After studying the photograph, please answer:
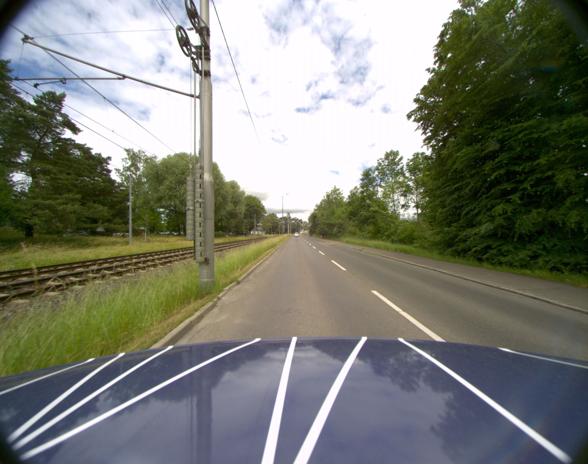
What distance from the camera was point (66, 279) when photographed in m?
7.52

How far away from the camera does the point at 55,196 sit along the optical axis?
19.6 metres

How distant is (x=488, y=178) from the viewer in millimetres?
9388

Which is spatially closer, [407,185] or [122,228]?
[407,185]

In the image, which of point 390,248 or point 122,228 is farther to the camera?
point 122,228

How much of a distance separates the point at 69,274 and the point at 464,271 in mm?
16886

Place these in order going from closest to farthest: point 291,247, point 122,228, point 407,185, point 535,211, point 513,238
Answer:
1. point 535,211
2. point 513,238
3. point 291,247
4. point 407,185
5. point 122,228

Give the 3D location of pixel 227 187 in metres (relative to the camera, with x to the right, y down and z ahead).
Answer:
(-13.37, -9.33, 41.07)

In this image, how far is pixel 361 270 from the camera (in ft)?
29.3

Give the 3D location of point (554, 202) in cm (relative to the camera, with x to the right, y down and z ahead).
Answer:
(937, -114, 747)

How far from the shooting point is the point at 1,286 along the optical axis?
7031 millimetres

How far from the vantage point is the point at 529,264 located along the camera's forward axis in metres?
7.87

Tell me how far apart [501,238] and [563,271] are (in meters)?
3.00

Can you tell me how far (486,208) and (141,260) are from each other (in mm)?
19387

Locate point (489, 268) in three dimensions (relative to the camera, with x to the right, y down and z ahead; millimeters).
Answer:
(8168, 1421, 8686)

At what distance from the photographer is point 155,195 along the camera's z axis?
115 ft

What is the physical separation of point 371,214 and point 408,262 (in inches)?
439

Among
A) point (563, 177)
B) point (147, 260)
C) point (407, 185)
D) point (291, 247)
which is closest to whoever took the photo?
point (563, 177)

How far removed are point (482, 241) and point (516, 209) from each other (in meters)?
1.95

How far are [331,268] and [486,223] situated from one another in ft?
23.2

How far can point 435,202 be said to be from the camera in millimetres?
13214

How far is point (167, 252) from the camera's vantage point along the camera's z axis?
729 inches

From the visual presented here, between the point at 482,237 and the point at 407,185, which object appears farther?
the point at 407,185
